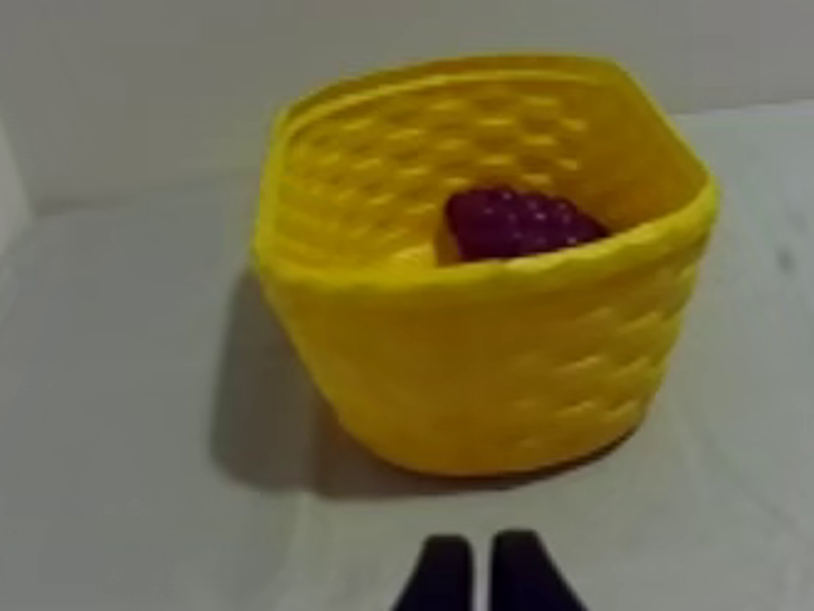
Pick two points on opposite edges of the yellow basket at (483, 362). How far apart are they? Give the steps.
Physical span ~ 16.6 cm
Edges: (258, 264), (696, 264)
Span in pixels = 696 - 258 = 438 px
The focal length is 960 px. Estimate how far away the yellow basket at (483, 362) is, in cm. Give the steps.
Depth = focal length * physical span / span in pixels = 960 * 16.6 / 438 = 36.4 cm
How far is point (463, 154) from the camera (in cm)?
52.9
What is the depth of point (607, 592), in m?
0.345
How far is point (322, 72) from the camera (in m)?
0.675
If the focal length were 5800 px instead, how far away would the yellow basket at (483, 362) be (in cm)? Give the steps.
Depth = focal length * physical span / span in pixels = 5800 * 16.6 / 438 = 219.8 cm
